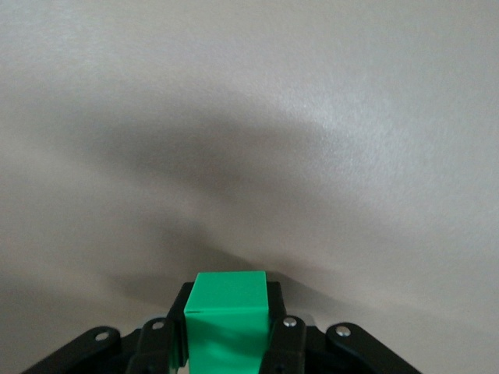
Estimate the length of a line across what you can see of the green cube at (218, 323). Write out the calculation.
Physical span ≈ 3.2 cm
Edges: (187, 324), (268, 322)
Span in the image = √((268 − 187)² + (324 − 322)²) = 81 px
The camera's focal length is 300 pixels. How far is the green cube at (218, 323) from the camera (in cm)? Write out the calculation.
Distance = focal length × physical span / span in the image = 300 × 3.2 / 81 = 11.9 cm
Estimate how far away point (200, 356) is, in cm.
11.9
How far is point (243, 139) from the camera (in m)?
0.149
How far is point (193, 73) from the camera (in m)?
0.145
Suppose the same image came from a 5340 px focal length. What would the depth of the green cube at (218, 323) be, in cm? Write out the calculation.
Distance = focal length × physical span / span in the image = 5340 × 3.2 / 81 = 211.0 cm
